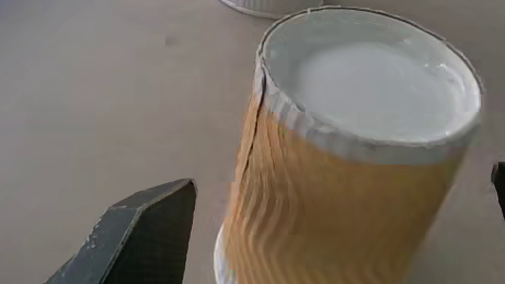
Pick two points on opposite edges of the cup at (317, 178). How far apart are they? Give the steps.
Actual size: about 5.4 cm
Edges: (237, 161), (440, 205)
Size in pixels = sqrt((440 - 237)^2 + (205 - 161)^2) = 208 px
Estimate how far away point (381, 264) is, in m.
0.117
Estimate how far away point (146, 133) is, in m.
0.181
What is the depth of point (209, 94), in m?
0.203
